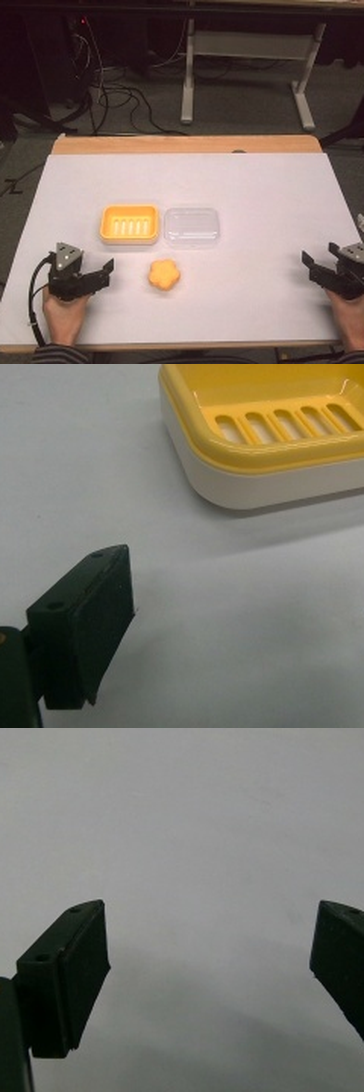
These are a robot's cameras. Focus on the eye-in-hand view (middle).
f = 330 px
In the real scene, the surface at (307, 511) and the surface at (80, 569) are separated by 10.7 centimetres, point to point.
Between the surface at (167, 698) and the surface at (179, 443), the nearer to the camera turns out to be the surface at (167, 698).
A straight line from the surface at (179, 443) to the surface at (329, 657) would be 10.5 centimetres long.
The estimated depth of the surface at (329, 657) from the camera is 10.8 centimetres.
